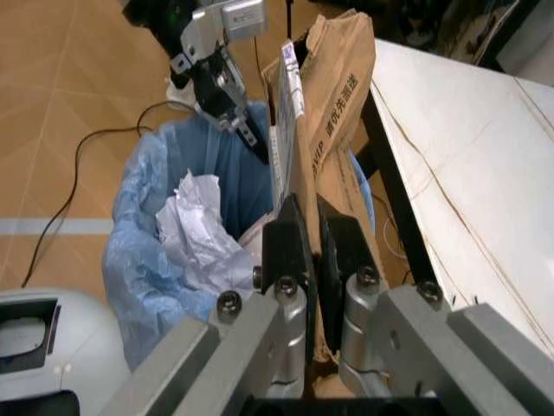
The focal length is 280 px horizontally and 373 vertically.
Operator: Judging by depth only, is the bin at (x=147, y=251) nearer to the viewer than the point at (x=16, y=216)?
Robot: yes
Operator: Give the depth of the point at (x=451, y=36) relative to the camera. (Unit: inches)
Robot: roughly 83 inches
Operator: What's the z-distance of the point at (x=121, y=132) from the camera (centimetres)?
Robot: roughly 110 centimetres
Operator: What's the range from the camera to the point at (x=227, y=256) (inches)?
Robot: roughly 12 inches
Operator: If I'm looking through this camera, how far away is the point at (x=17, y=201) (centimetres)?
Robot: roughly 88 centimetres
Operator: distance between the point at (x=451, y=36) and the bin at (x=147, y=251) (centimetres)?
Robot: roughly 258 centimetres
